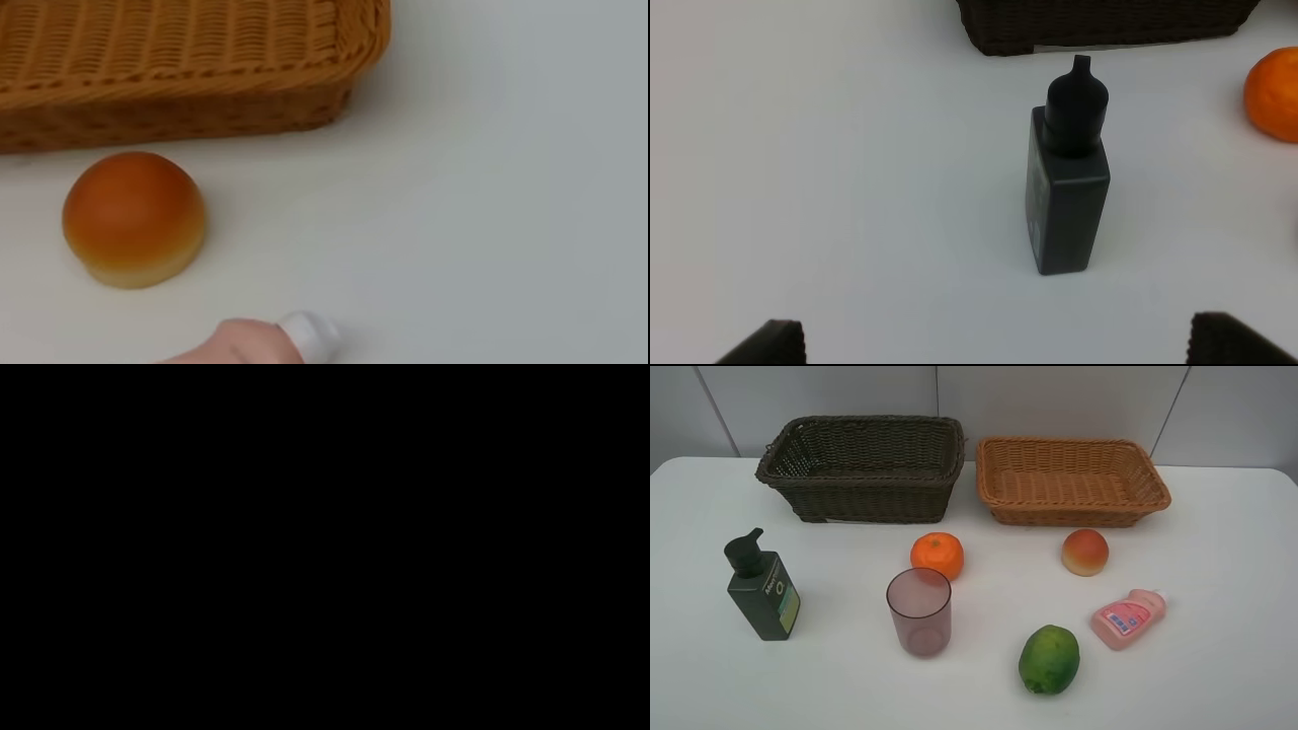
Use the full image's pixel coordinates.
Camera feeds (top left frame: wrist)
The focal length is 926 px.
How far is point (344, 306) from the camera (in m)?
0.459
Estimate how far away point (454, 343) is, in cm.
44.2
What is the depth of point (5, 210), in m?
0.513
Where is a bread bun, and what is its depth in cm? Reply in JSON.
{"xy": [135, 218], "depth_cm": 45.1}
